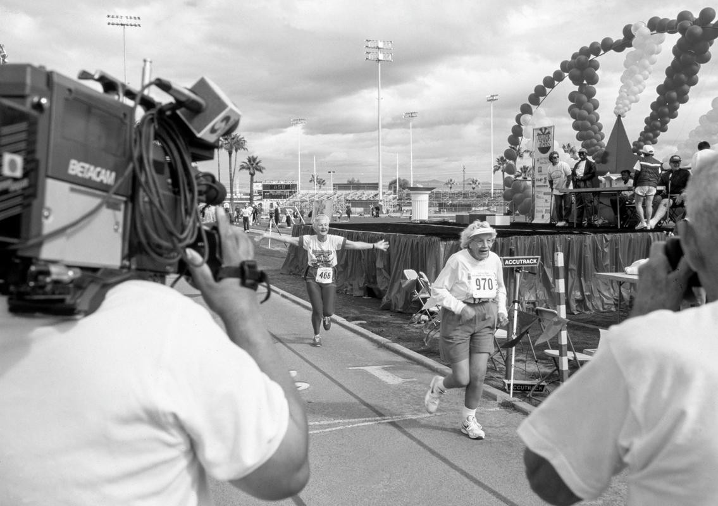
1. Work out how far the coiled cable on camera at [154, 186] is from the camera's viewpoint.
2.01m
2. How far off is the microphone on camera at [181, 95] from pixel [113, 205]?
0.31m
3. How far is the coiled cable on camera at [154, 186] from pixel [24, 134]?
0.31m
4. Where along the depth axis is pixel [83, 272], counting from the camera?
1.90m
5. At what distance from the camera does the microphone on camera at [181, 95] appear?
2.11m
6. How far is pixel [115, 141] from me, looking through this camera?
1.98m
7. how far between pixel [83, 272] and pixel [115, 141]
0.28m
